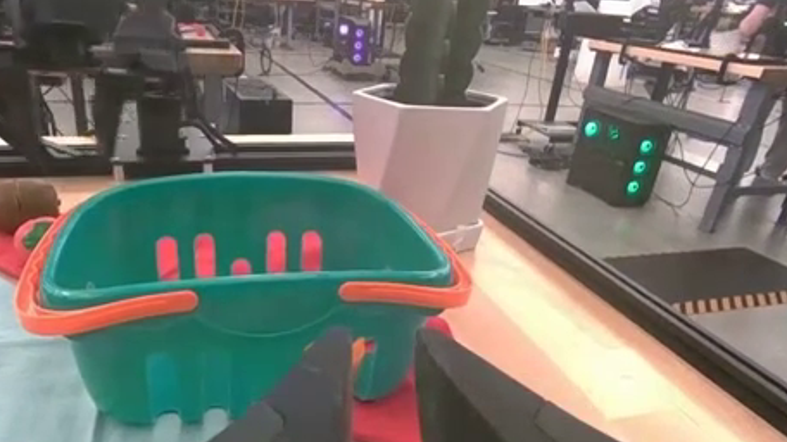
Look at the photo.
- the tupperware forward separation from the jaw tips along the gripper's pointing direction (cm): 15
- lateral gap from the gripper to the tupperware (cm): 6 to the left
